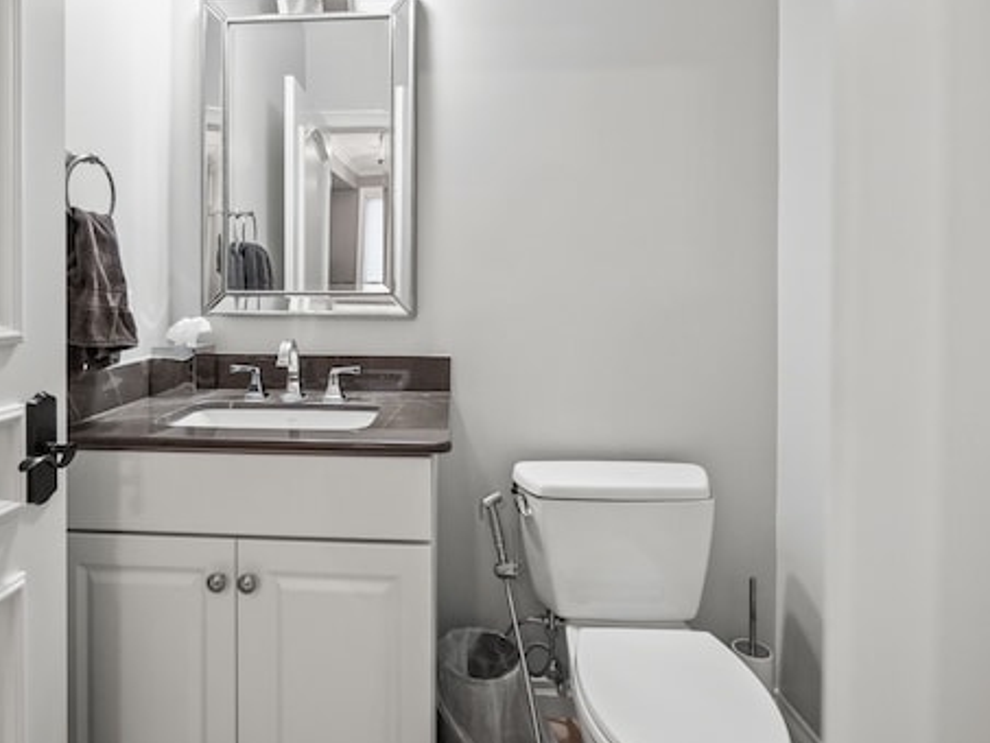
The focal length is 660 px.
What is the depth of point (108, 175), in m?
1.32
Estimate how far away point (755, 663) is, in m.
1.58
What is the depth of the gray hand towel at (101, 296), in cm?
124.3
